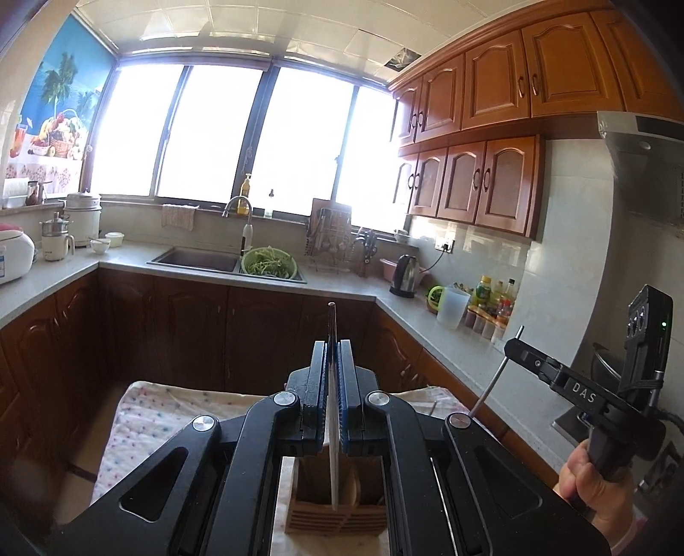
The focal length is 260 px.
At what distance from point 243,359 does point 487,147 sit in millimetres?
1577

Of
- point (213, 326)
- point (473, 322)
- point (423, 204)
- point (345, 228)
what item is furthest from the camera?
point (345, 228)

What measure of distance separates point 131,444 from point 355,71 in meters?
2.328

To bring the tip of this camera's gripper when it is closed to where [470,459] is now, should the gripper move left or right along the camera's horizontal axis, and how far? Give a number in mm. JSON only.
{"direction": "right", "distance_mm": 37}

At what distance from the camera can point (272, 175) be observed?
5.652ft

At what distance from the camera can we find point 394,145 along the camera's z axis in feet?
5.230

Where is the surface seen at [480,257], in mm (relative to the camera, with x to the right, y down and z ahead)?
(852, -132, 1308)

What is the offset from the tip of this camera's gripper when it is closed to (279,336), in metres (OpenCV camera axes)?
(-0.243, 0.238, 1.133)

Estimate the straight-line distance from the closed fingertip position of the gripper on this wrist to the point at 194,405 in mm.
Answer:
458

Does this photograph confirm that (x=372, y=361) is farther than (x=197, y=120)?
No

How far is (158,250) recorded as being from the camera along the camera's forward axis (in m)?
1.295

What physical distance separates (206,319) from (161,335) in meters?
0.269

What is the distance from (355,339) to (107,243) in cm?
145.9

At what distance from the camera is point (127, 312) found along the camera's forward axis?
1021 millimetres

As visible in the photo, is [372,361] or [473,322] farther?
[372,361]

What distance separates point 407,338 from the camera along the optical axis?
3.313 ft

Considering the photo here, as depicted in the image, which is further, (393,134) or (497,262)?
(393,134)

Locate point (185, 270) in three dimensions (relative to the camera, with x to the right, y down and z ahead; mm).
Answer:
(-660, -47, 1089)

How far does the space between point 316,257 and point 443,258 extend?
838mm

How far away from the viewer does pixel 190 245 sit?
1.516 m

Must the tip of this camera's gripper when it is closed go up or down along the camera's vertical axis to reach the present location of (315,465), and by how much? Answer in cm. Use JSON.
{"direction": "down", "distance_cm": 18.9}

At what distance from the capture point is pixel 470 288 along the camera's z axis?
1271mm

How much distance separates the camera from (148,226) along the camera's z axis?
1413mm

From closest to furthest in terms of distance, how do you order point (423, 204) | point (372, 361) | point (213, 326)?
point (213, 326)
point (372, 361)
point (423, 204)

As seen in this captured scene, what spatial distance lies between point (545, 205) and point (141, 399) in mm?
1347

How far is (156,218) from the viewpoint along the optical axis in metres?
1.419

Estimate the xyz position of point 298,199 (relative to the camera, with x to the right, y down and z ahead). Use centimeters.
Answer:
(-21.7, -57.3, 180.7)
